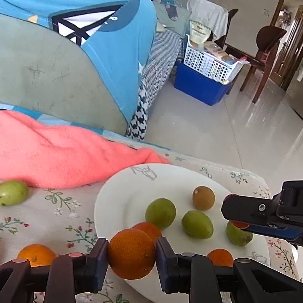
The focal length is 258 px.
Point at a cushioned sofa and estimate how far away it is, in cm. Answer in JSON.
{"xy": [51, 72], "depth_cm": 37.2}
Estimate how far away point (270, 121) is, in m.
1.91
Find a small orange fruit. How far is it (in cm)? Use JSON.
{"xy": [131, 254], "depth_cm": 13.0}
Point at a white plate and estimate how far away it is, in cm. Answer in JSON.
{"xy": [113, 199], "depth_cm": 27.0}
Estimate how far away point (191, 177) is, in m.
0.34
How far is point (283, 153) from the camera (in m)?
1.47
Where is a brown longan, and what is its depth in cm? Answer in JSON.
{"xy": [203, 198], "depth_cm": 29.8}
